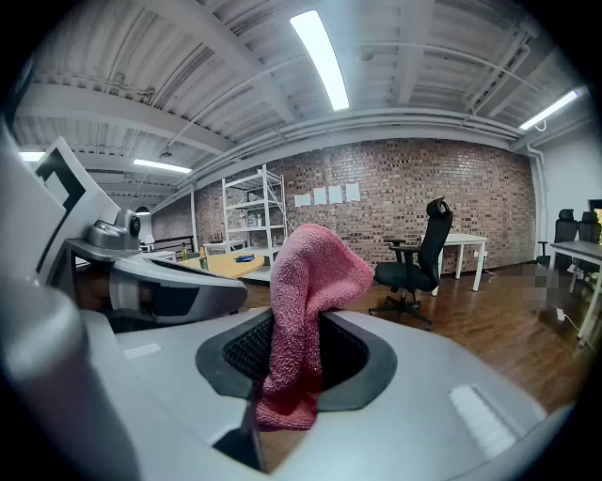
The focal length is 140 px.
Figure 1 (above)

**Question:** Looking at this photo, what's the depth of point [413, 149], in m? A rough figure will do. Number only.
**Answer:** 1.7

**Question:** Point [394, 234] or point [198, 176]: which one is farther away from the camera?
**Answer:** point [198, 176]

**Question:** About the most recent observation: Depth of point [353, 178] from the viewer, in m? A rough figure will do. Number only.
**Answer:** 2.2

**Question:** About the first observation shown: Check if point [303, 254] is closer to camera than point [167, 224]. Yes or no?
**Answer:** yes

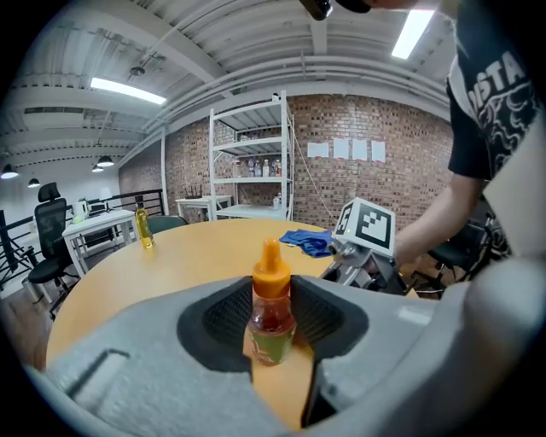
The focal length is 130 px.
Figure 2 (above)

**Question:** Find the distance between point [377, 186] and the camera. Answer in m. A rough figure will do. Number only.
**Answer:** 1.5

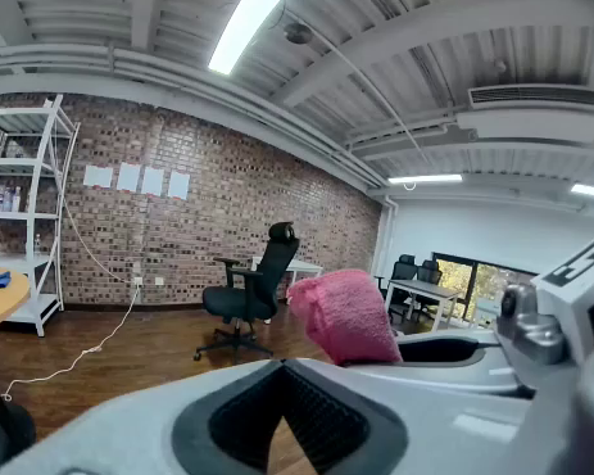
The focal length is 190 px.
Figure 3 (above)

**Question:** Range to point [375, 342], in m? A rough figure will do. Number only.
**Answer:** 0.1

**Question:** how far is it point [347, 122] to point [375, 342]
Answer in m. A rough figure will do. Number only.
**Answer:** 3.4

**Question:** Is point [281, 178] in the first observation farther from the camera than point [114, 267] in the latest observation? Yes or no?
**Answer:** yes

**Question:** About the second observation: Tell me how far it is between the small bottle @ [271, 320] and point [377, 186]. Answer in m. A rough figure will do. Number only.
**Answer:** 2.1

